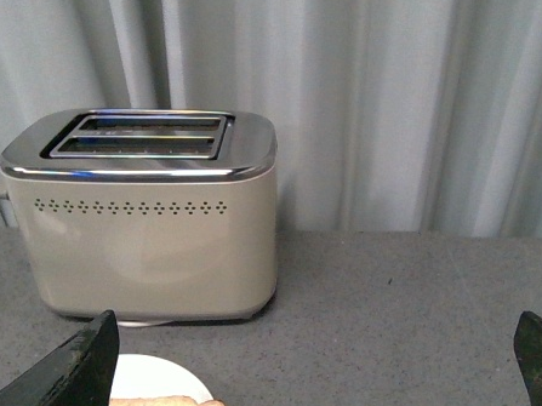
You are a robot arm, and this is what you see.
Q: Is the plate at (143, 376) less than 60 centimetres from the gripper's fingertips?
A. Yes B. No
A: A
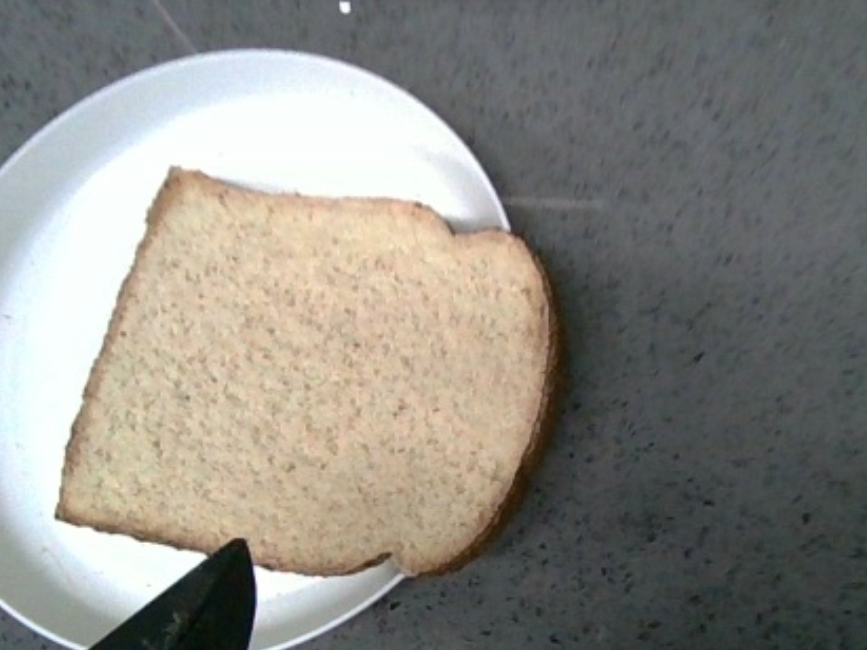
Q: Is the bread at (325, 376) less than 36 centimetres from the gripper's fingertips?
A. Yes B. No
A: A
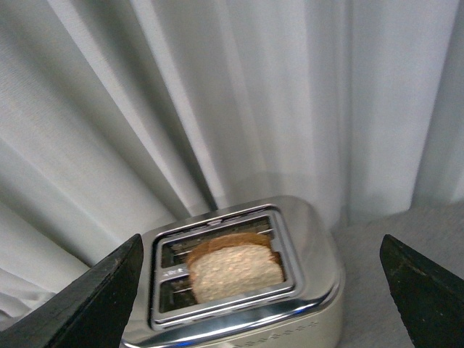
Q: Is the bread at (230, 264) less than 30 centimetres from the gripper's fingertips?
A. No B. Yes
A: B
